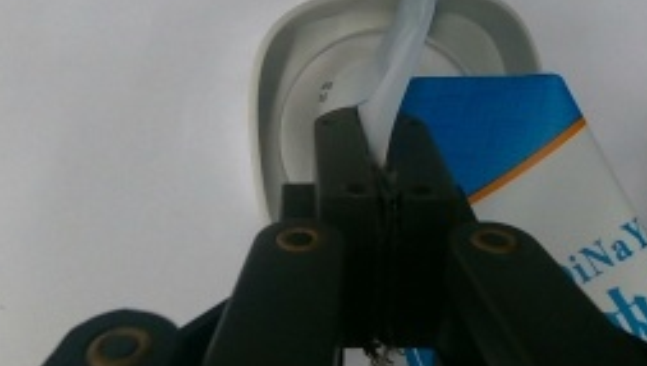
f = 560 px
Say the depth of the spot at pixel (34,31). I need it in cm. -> 22.2 cm.
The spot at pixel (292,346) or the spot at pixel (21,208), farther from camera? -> The spot at pixel (21,208).
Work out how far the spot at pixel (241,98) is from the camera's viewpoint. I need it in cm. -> 23.2 cm.
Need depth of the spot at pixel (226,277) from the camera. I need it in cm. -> 23.7 cm.
